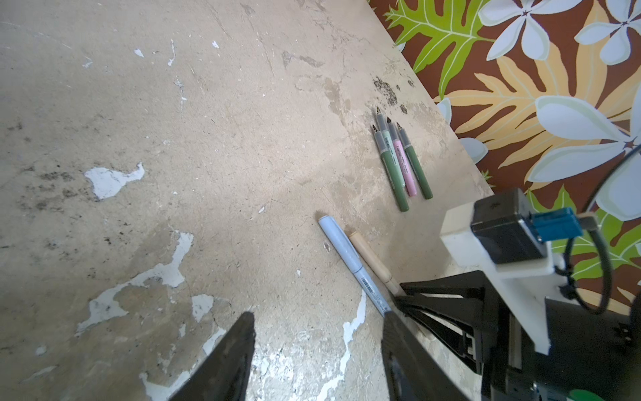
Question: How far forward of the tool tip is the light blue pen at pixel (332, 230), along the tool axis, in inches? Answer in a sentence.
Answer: The gripper's remaining advance to be level with the light blue pen at pixel (332, 230) is 4.6 inches.

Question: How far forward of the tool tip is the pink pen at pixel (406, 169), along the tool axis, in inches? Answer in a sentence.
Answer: The gripper's remaining advance to be level with the pink pen at pixel (406, 169) is 9.5 inches.

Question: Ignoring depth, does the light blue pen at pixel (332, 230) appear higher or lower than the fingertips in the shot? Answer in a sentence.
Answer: The light blue pen at pixel (332, 230) is higher in the shot.

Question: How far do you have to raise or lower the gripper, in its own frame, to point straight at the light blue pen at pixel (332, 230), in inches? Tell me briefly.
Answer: Move 1.4 inches down.

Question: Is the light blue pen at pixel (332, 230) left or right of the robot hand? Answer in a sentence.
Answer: The light blue pen at pixel (332, 230) lies to the gripper's right.

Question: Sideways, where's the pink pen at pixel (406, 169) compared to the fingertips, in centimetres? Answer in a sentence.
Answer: The TCP must translate sideways to align with the pink pen at pixel (406, 169), by 12.8 centimetres to the right.

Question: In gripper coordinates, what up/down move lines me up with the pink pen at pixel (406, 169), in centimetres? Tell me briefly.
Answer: Move the gripper 2.2 centimetres down.

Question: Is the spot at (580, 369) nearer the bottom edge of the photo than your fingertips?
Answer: Yes.

